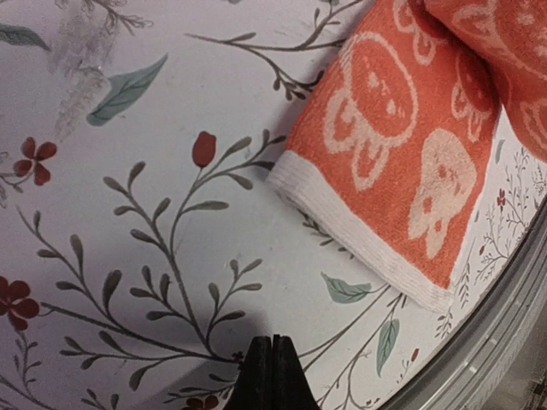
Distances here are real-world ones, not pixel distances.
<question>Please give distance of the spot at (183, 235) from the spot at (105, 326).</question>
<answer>about 40 millimetres</answer>
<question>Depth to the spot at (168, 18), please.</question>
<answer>about 81 millimetres</answer>
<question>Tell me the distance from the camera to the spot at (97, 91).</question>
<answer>about 74 millimetres</answer>
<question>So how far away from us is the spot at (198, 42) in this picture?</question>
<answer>about 86 millimetres</answer>
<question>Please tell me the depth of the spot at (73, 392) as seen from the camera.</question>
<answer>about 70 millimetres</answer>
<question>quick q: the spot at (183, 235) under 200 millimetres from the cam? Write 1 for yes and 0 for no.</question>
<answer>1</answer>
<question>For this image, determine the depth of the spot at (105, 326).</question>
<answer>about 77 millimetres</answer>
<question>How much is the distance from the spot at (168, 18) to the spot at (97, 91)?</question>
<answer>about 34 millimetres</answer>
